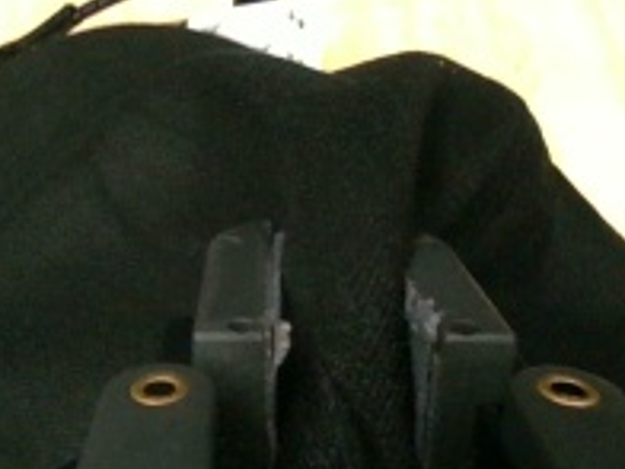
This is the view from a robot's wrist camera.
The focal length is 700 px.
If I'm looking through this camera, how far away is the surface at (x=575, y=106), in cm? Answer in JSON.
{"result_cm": 45.6}
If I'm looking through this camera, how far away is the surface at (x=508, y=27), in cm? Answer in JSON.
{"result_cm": 47.3}
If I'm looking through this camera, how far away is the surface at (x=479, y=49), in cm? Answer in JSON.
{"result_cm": 46.5}
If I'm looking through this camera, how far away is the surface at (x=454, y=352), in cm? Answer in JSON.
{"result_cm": 7.7}
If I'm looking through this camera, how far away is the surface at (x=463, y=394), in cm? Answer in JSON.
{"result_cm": 7.9}
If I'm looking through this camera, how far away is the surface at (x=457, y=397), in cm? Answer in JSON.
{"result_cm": 7.9}
